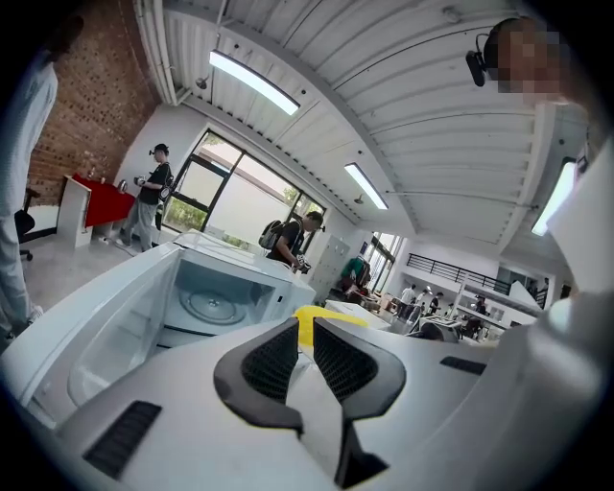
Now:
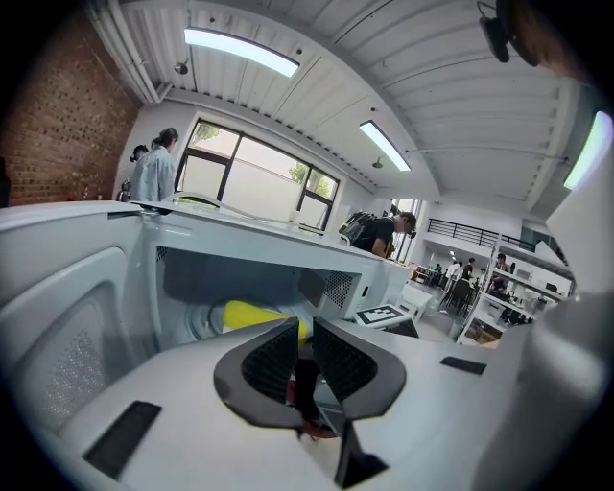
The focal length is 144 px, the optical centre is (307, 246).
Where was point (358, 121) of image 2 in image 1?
[344, 161]
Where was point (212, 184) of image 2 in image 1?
[208, 192]
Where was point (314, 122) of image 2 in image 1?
[308, 154]
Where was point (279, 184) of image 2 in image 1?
[271, 204]
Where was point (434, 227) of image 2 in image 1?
[413, 262]
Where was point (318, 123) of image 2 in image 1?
[312, 156]
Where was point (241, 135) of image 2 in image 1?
[243, 153]
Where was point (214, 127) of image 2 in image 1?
[220, 139]
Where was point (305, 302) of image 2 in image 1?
[251, 303]
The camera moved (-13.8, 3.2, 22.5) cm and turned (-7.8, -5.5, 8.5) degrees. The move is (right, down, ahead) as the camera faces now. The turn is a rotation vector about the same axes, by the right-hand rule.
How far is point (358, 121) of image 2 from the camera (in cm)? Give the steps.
Match in image 1: (344, 161)
Lens distortion: too large to triangulate
Depth ~ 175.9 cm
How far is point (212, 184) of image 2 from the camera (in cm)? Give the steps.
Match in image 1: (208, 192)
Lens distortion: too large to triangulate
Depth ~ 240.5 cm
